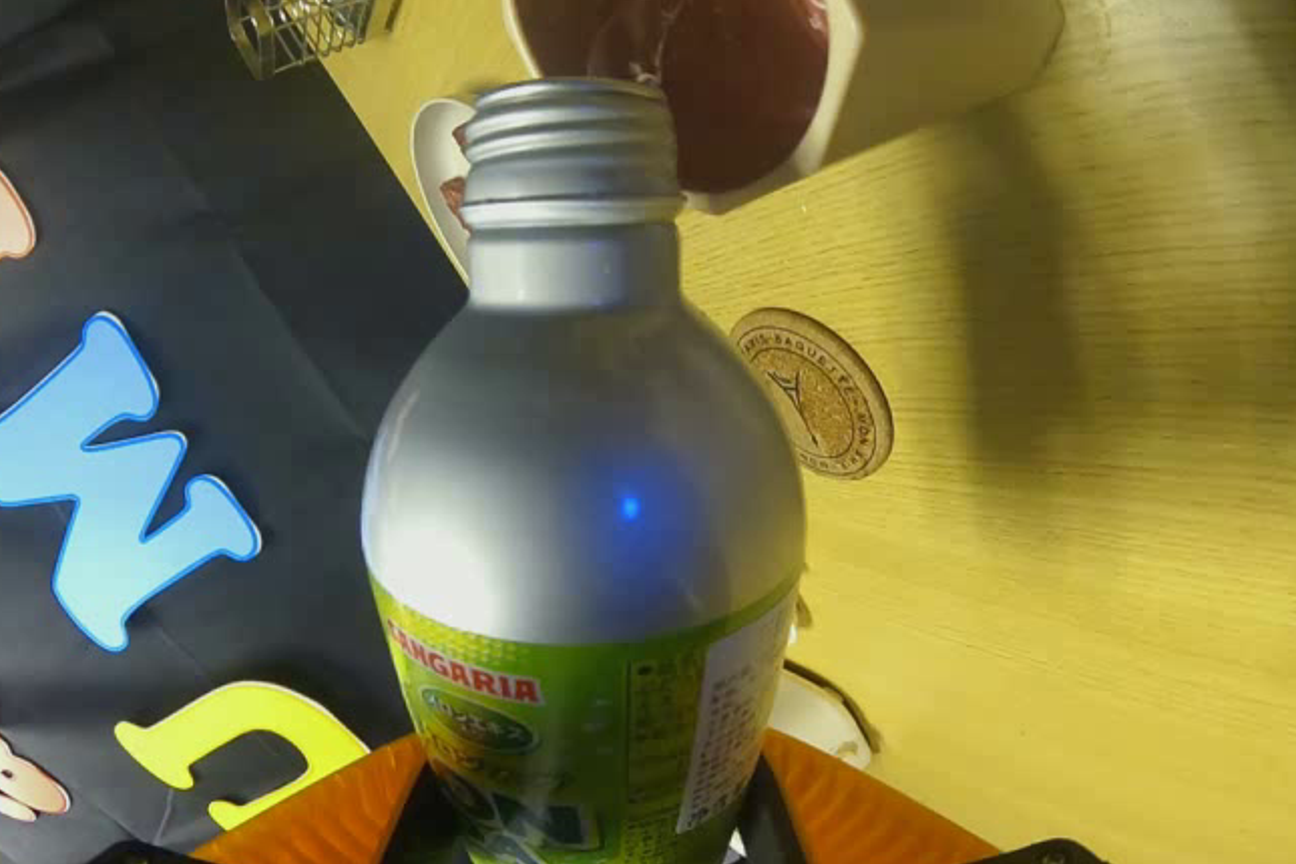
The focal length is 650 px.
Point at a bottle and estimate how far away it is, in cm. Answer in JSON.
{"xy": [585, 497], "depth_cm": 7.1}
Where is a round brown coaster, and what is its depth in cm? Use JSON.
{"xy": [834, 412], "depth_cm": 27.0}
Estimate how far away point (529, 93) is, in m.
0.068
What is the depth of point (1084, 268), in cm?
13.6
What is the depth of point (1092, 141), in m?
0.107
